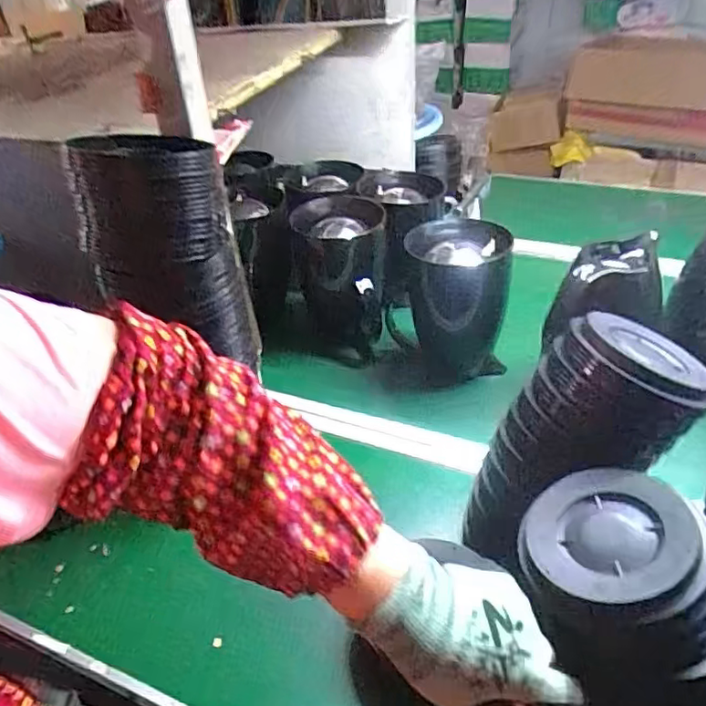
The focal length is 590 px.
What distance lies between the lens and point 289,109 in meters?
1.03

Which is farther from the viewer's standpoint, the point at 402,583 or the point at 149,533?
the point at 149,533

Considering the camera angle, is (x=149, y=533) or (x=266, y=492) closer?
(x=266, y=492)

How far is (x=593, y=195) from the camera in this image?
118.2 cm

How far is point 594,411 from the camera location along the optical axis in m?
0.48

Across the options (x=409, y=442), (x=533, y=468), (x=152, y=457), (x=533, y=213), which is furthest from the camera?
(x=533, y=213)

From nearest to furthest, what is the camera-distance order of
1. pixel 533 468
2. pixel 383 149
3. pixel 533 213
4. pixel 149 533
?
pixel 533 468, pixel 149 533, pixel 383 149, pixel 533 213

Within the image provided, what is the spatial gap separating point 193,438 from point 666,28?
207.0 cm

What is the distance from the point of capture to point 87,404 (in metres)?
0.32

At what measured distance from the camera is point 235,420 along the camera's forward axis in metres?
0.37

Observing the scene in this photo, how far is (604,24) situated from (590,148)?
353mm

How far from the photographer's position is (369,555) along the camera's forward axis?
1.233ft

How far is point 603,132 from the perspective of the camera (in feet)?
6.21

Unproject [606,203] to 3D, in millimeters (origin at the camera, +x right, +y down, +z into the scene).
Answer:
(506, -298, 1186)

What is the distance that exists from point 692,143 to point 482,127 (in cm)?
107.5

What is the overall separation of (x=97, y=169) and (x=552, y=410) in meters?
0.42

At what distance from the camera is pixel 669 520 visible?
401mm

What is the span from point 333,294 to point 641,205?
0.70m

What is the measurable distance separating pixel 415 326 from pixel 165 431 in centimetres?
50.1

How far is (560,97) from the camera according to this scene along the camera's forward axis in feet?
6.02

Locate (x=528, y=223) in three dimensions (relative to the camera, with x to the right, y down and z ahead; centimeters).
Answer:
(37.5, -27.6, 126.8)

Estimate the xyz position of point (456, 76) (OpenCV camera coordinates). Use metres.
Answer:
(0.345, -0.923, 1.979)

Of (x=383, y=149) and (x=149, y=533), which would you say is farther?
(x=383, y=149)
